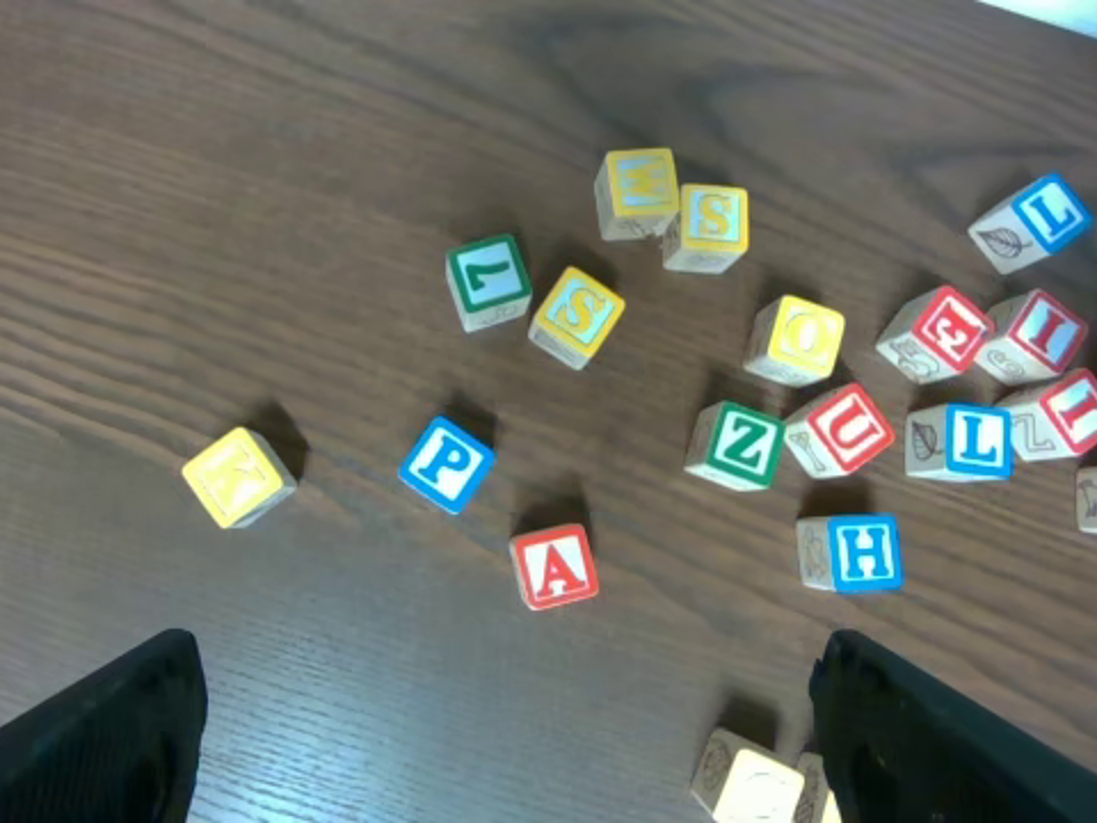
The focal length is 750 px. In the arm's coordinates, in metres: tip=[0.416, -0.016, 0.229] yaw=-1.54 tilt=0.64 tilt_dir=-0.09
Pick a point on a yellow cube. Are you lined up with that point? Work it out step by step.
Yellow cube: at (236, 476)
Going straight down, the gripper lands at: (451, 581)
Error right in the picture ≈ -0.088 m
Error up in the picture ≈ 0.042 m
Picture right, in the arm's axes = (cos(yaw), sin(yaw)) = (cos(-1.54), sin(-1.54)) = (0.031, -1.000)
Picture up, in the arm's axes = (-sin(yaw), cos(yaw)) = (1.000, 0.031)
Move = error right · picture right + error up · picture up = -0.088 · (0.031, -1.000) + 0.042 · (1.000, 0.031) = (0.039, 0.089) m
Target = tip + move = (0.416, -0.016) + (0.039, 0.089) = (0.455, 0.073) m
Distance to move = √(0.039² + 0.089²) = 0.097 m
Lined up (within 0.02 m)? 0.097 ≥ 0.02, so no
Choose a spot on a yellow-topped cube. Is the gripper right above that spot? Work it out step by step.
Yellow-topped cube: at (638, 202)
Going straight down, the gripper lands at: (451, 581)
Error right in the picture ≈ 0.077 m
Error up in the picture ≈ 0.165 m
Picture right, in the arm's axes = (cos(yaw), sin(yaw)) = (cos(-1.54), sin(-1.54)) = (0.031, -1.000)
Picture up, in the arm's axes = (-sin(yaw), cos(yaw)) = (1.000, 0.031)
Move = error right · picture right + error up · picture up = 0.077 · (0.031, -1.000) + 0.165 · (1.000, 0.031) = (0.167, -0.072) m
Target = tip + move = (0.416, -0.016) + (0.167, -0.072) = (0.583, -0.088) m
Distance to move = √(0.167² + (-0.072)²) = 0.182 m
Lined up (within 0.02 m)? 0.182 ≥ 0.02, so no
